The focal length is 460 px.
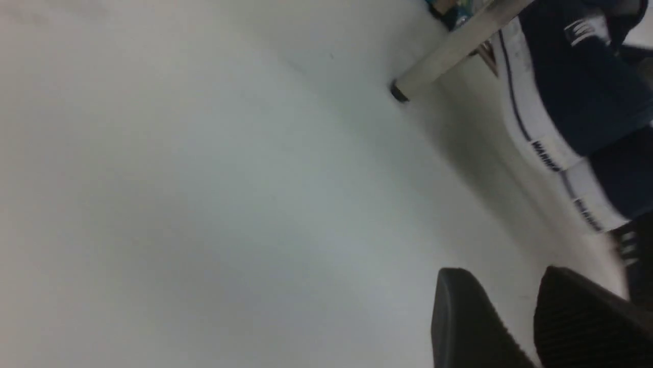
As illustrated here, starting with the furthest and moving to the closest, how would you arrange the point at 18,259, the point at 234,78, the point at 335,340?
1. the point at 234,78
2. the point at 335,340
3. the point at 18,259

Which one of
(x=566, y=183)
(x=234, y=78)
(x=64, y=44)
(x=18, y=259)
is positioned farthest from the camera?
(x=566, y=183)

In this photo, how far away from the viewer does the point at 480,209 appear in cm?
43.4

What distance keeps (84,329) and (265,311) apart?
7.7cm

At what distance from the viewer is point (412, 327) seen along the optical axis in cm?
28.5

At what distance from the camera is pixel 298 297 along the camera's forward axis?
0.23 m

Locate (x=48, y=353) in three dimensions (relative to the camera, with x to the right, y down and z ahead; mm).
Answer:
(-86, 50, 141)

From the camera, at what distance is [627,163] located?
0.31 m

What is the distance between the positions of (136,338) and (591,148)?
29.5 cm

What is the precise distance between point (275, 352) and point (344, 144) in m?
0.15

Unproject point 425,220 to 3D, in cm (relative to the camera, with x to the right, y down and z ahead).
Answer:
(7.3, 2.3, 34.9)

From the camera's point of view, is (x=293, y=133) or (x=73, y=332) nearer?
(x=73, y=332)

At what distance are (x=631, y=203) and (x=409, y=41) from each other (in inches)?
10.14

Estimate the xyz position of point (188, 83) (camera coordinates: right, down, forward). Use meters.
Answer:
(-0.071, -0.054, 0.235)

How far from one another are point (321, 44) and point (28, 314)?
26.6 centimetres

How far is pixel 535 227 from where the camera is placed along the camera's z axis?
1.730 ft

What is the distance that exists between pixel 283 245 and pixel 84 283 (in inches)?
3.77

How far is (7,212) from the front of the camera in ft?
0.49

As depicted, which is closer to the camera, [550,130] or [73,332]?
[73,332]

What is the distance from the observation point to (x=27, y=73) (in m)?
0.18

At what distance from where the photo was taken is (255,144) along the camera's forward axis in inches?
9.77

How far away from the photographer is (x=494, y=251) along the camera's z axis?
1.378 ft

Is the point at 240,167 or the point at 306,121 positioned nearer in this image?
the point at 240,167
